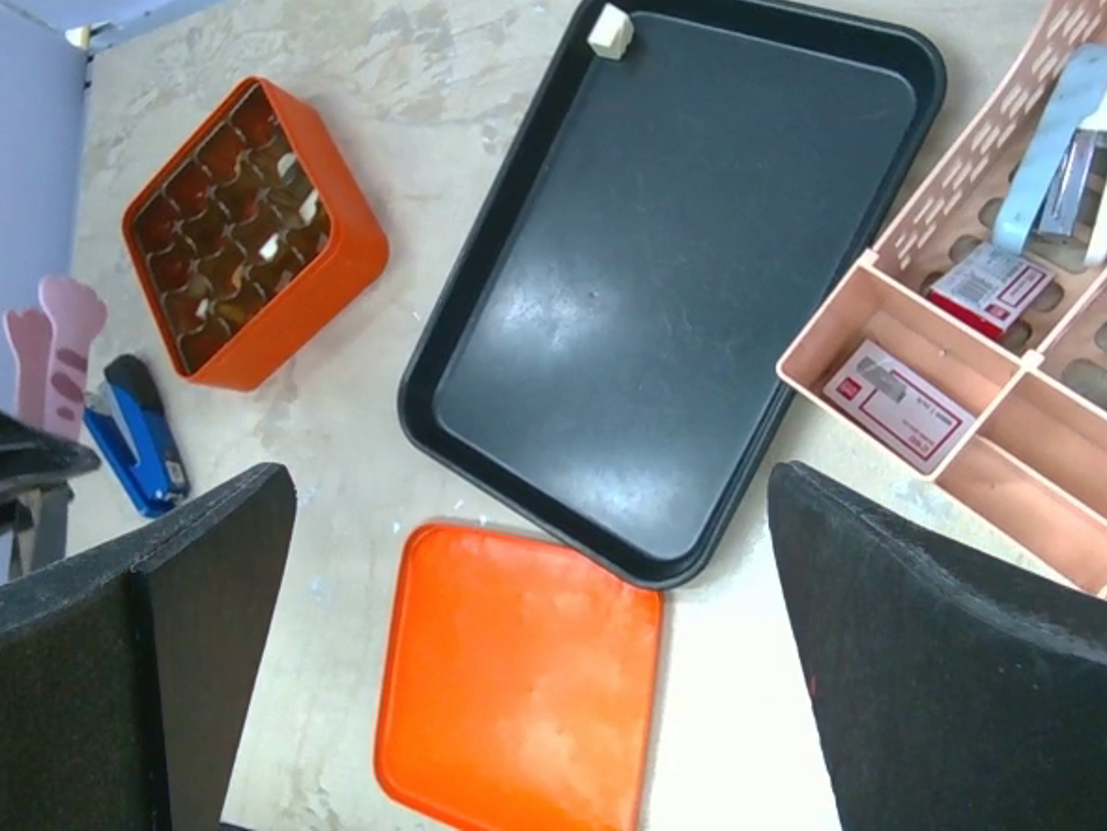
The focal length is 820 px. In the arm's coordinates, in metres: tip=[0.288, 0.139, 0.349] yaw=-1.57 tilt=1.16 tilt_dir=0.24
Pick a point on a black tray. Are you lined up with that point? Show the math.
Black tray: at (711, 156)
Where the gripper would land if it went straight down: (827, 532)
Error right in the picture ≈ -0.052 m
Error up in the picture ≈ 0.230 m
Picture right, in the arm's axes = (cos(yaw), sin(yaw)) = (cos(-1.57), sin(-1.57)) = (0.001, -1.000)
Picture up, in the arm's axes = (-sin(yaw), cos(yaw)) = (1.000, 0.001)
Move = error right × picture right + error up × picture up = -0.052 × (0.001, -1.000) + 0.230 × (1.000, 0.001) = (0.230, 0.052) m
Goal = tip + move = (0.288, 0.139) + (0.230, 0.052) = (0.518, 0.191) m
Length of the move = √(0.230² + 0.052²) = 0.236 m
Lined up (within 0.02 m)? 0.236 ≥ 0.02, so no
